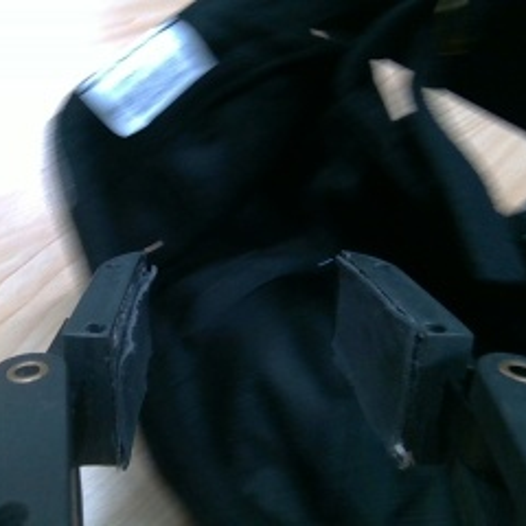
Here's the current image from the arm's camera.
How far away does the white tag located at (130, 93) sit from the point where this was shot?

Around 136 mm

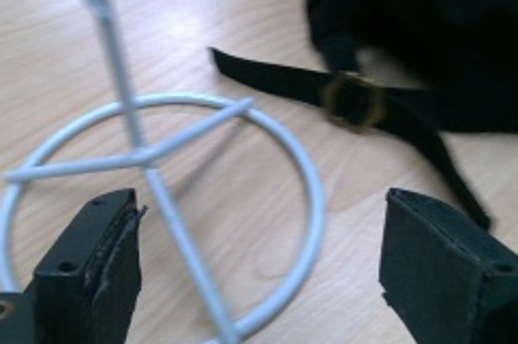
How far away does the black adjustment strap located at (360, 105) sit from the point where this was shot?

Around 217 mm

